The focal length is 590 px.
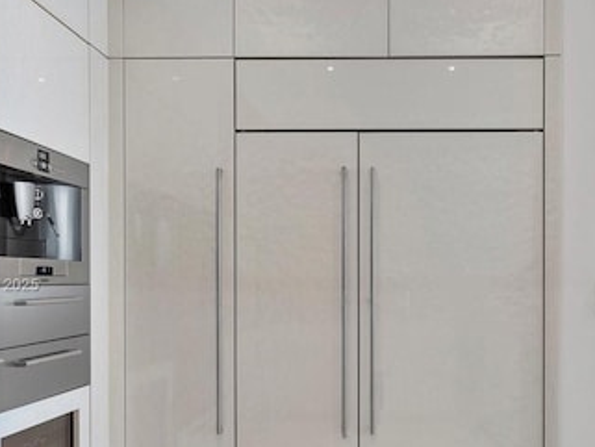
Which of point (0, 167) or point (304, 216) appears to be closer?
point (0, 167)

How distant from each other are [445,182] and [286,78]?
76 centimetres

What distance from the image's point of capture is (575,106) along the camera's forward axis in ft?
7.28

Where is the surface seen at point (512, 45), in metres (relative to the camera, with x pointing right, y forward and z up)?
(0.87, 2.33, 0.71)

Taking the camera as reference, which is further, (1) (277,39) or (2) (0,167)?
(1) (277,39)

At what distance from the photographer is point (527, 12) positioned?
2.33m

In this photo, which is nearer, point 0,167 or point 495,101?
point 0,167

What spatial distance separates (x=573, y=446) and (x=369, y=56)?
68.9 inches

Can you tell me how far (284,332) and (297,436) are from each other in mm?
420

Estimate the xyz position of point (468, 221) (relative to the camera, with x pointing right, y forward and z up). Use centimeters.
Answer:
(69, 228, 1)

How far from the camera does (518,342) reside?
7.24 feet

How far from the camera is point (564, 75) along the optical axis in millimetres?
2236

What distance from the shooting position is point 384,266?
2324 mm

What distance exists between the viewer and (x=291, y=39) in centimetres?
248

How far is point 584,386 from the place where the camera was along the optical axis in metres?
2.10

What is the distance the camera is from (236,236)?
243 centimetres

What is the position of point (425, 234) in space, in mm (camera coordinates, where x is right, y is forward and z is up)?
(518, 2308, -45)

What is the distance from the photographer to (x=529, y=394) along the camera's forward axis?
7.15 feet

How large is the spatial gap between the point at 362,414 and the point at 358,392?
0.30ft

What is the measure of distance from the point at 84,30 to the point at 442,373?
74.1 inches

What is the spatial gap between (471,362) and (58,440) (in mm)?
1539
